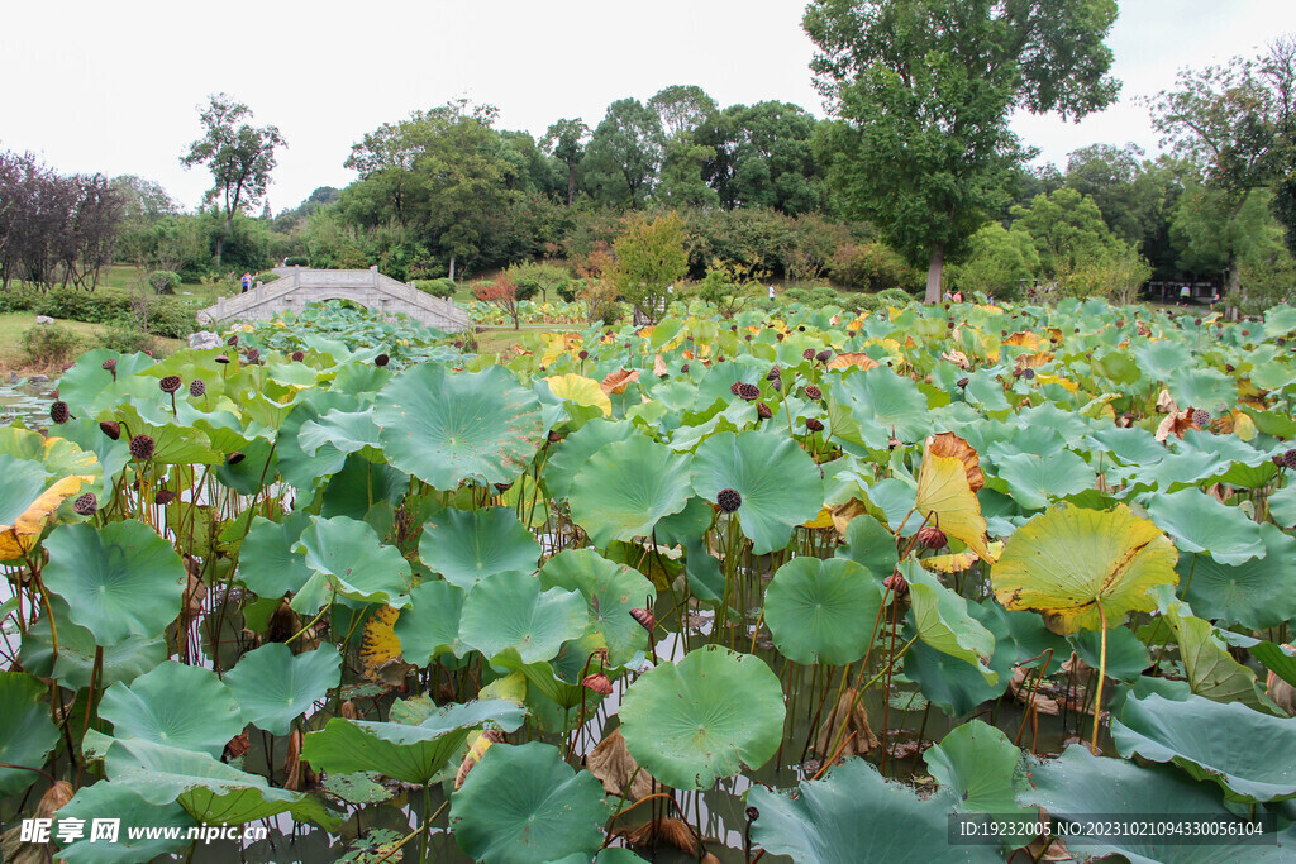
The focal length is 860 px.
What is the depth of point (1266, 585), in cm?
278.4
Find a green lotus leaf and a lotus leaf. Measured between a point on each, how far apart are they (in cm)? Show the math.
Green lotus leaf: pixel (205, 786), depth ≈ 168.0 cm
Lotus leaf: pixel (406, 741), depth ≈ 180.6 cm
Offset in the image plane ≈ 35.8 cm
Depth offset = 180.6 - 168.0 = 12.6 cm
Distance = √(offset in the image plane² + depth offset²) = √(35.8² + 12.6²) = 38.0 cm
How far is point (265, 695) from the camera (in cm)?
244.7
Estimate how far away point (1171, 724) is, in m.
1.937
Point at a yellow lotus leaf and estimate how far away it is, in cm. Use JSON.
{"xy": [1084, 566], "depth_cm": 226.8}
